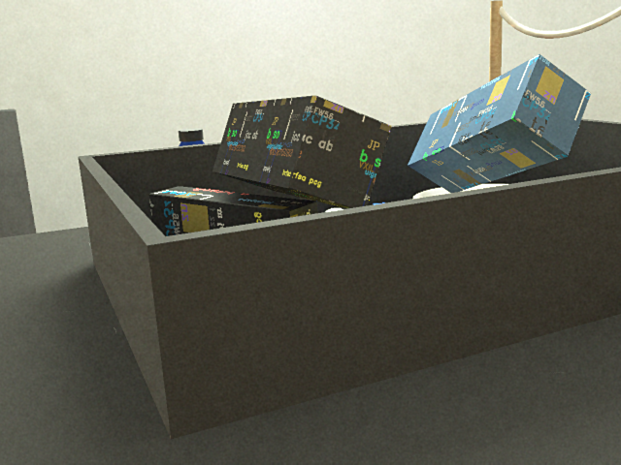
- closest between the box at 502,127 and the point at 343,141: The point at 343,141.
- the point at 302,297 to the box at 502,127 straight line: 31.4 cm.
- the point at 22,240 to the point at 605,245 dist: 69.6 cm.
- the point at 304,266 observed depth: 41.1 cm.
